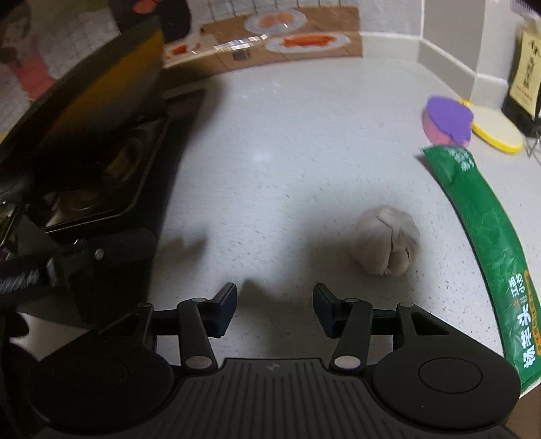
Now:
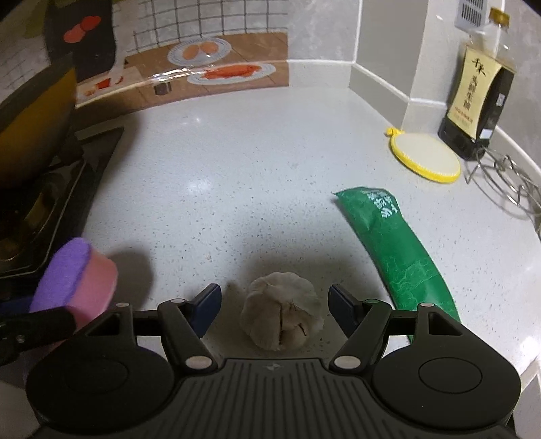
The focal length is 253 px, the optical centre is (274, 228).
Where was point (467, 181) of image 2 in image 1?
[529, 155]
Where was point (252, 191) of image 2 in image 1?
[345, 144]
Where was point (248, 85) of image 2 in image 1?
[324, 54]
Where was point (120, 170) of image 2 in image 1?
[210, 124]
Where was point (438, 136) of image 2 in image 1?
[502, 111]
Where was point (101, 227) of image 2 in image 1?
[196, 172]
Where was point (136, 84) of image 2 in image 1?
[214, 50]
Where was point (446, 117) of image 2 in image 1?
[508, 94]
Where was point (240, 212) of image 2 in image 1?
[337, 160]
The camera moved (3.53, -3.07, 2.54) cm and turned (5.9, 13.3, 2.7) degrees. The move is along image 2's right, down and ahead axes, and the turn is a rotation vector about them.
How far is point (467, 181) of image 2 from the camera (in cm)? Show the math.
Same point in image 1: (529, 155)
Lens distortion: too large to triangulate
Estimated depth ≈ 27.6 cm
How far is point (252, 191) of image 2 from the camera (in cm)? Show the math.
Same point in image 1: (345, 144)
Lens distortion: too large to triangulate
Estimated depth ≈ 26.1 cm
